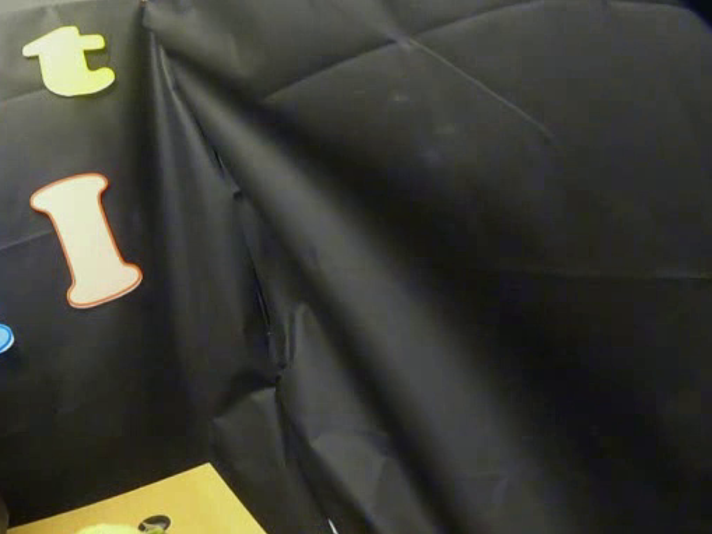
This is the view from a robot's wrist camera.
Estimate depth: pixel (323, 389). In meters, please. It's roughly 0.851 m from the lens.
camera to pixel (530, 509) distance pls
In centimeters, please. 52.6 cm from the camera.
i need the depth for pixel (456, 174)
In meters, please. Around 0.566 m.
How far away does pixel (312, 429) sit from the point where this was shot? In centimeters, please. I'd say 83.3 cm.
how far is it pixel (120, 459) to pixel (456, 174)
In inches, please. 34.3 in
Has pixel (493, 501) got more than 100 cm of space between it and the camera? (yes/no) no
